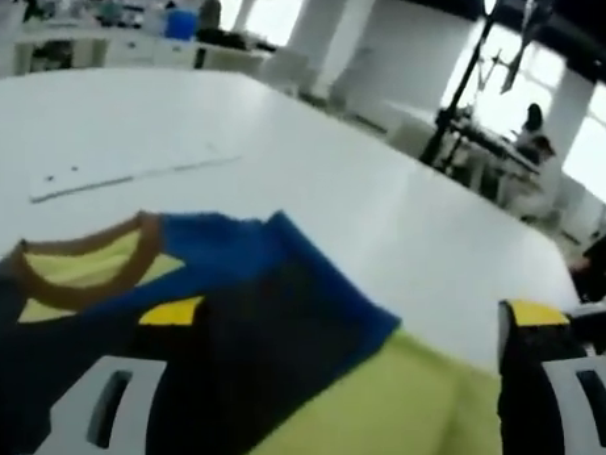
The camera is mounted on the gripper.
The surface at (x=278, y=316) lies at roughly 0.181 meters from the camera.
The surface at (x=278, y=316) and the surface at (x=163, y=92) sit about 0.561 meters from each other.
The image puts the surface at (x=163, y=92) at a depth of 0.512 meters.
Looking through the camera, the surface at (x=275, y=69) is about 2.342 meters away.
